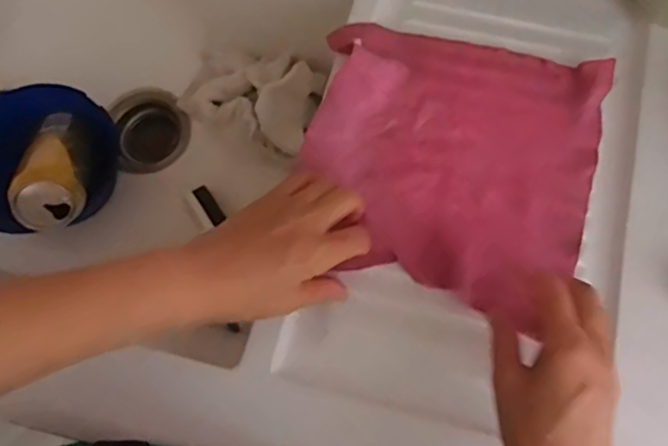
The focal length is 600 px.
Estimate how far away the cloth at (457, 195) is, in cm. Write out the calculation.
Edge pixels: (300, 151), (588, 209)
Actual span ≈ 25.1 cm
Apparent span = sqrt((588 - 300)^2 + (209 - 151)^2) = 294 px
Distance = focal length * actual span / apparent span = 600 * 25.1 / 294 = 51.2 cm
